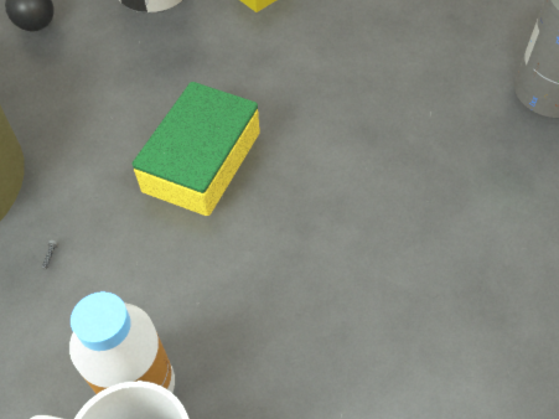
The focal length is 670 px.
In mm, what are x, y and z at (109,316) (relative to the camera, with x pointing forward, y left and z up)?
(379, 94, -59)

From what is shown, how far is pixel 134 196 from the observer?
56.0 cm

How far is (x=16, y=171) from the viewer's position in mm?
558

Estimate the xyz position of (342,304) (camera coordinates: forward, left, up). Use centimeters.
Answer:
(50.0, -4.7, -7.1)

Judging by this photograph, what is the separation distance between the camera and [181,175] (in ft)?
1.713

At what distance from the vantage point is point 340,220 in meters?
0.542

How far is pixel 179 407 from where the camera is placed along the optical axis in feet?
1.254

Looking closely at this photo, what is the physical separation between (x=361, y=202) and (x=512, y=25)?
271 millimetres

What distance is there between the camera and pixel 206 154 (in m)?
0.533

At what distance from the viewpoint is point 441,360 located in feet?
1.554

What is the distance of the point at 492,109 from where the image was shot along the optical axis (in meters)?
0.603

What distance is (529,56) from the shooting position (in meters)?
0.568

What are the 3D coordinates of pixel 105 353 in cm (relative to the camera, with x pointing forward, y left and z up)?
(38.5, 9.7, -8.1)
